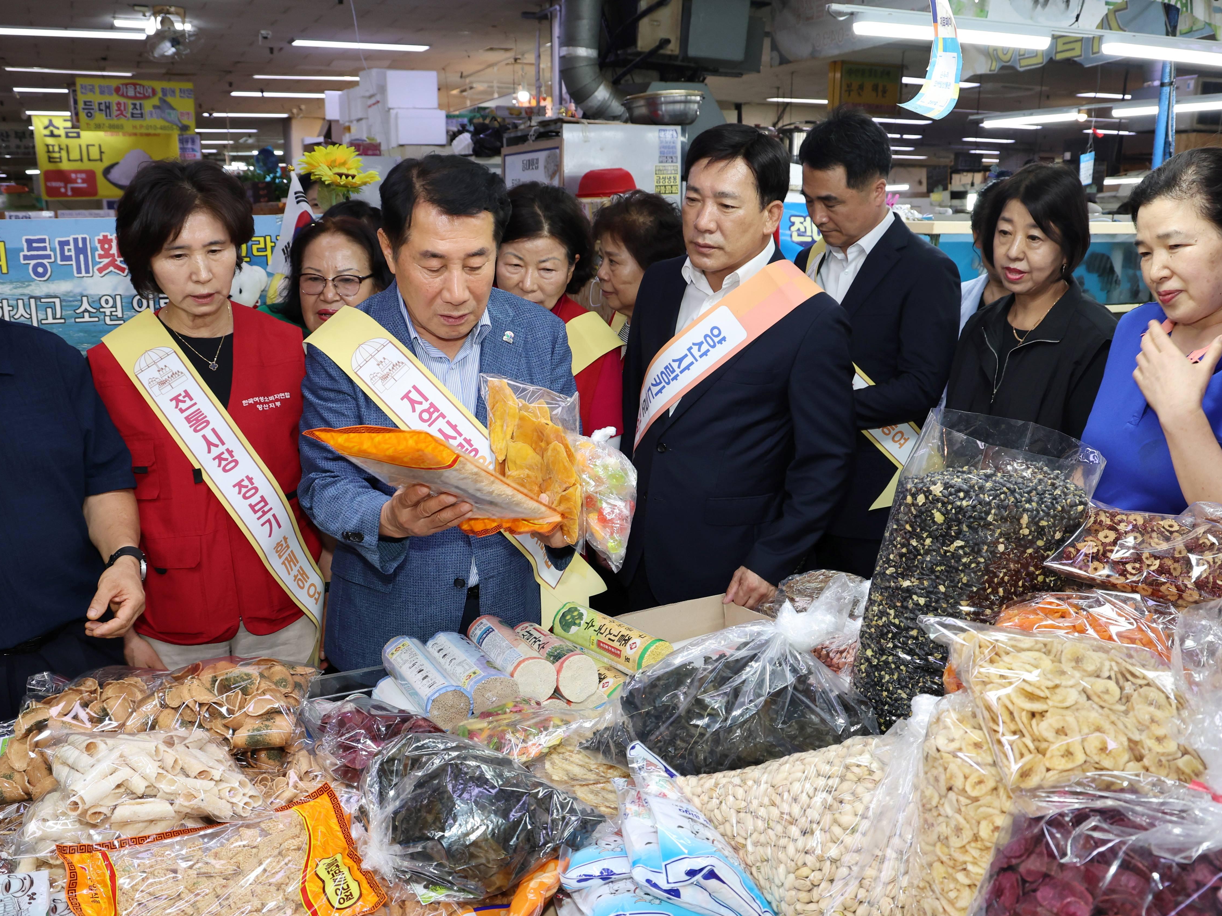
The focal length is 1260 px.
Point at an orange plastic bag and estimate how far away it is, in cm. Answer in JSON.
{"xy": [445, 476], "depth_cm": 161.2}
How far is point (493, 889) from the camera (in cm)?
143.2
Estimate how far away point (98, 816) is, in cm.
150.8
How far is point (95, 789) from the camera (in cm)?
151.6
